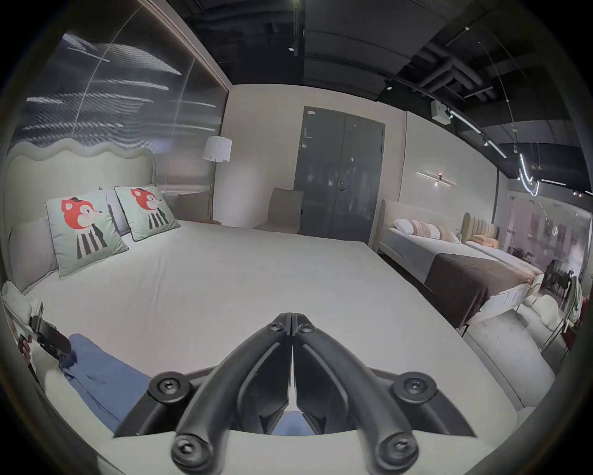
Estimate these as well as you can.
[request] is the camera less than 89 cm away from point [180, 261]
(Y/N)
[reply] Y
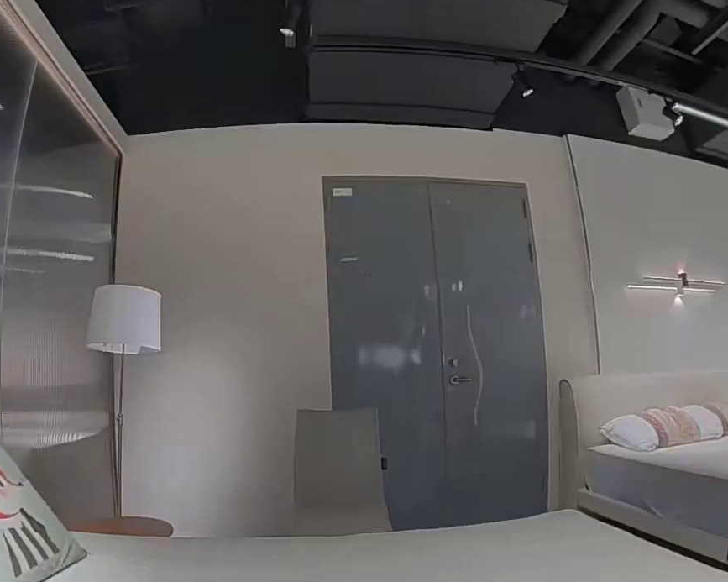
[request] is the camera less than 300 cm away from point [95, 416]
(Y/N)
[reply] Y
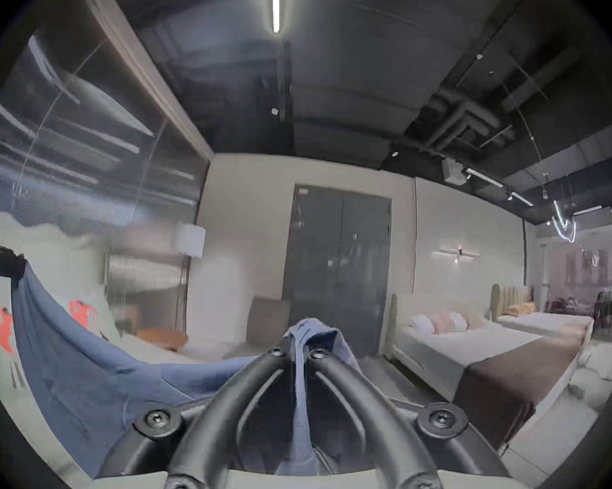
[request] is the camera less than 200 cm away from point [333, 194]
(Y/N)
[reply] N
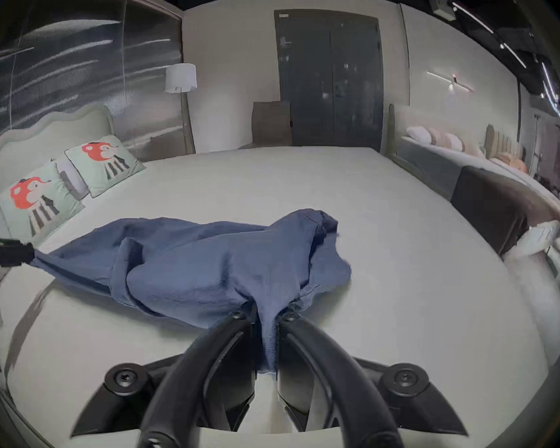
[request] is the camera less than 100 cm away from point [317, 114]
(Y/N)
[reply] N
